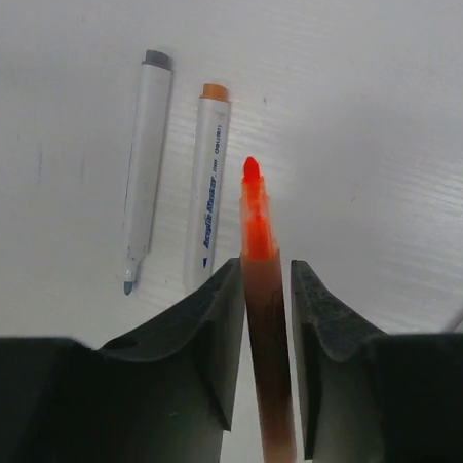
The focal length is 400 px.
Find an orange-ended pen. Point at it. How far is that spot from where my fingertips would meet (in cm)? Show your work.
Where the fingertips would meet: pixel (267, 266), depth ≈ 14.9 cm
Orange-ended pen: pixel (261, 257), depth ≈ 13.2 cm
Forward = object depth - fingertip depth = 13.2 - 14.9 = -1.7 cm
Right of the fingertips ≈ -0.1 cm
Down from the fingertips ≈ -0.5 cm
Straight-line distance = √(forward² + right² + down²) = √((-1.7)² + (-0.1)² + (-0.5)²) = 1.8 cm
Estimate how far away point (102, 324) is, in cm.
20.2
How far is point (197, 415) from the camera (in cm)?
7.7
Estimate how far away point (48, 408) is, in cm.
3.6
